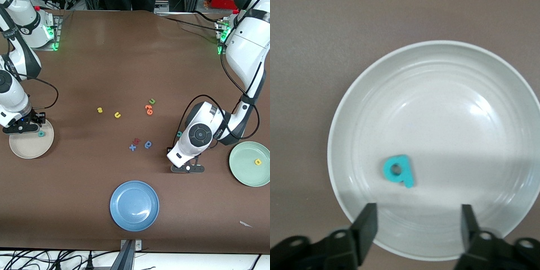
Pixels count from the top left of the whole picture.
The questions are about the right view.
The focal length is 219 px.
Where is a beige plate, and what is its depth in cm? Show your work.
Position in the image: (479, 141)
Edges: (335, 196), (538, 103)
Size in pixels = √((538 - 335)² + (196 - 103)²) = 223 px
Actual size ≈ 19.8 cm
Distance = focal length · actual size / size in pixels = 219 · 19.8 / 223 = 19.4 cm
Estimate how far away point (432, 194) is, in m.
0.217
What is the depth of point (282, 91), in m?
0.194
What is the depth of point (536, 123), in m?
0.203
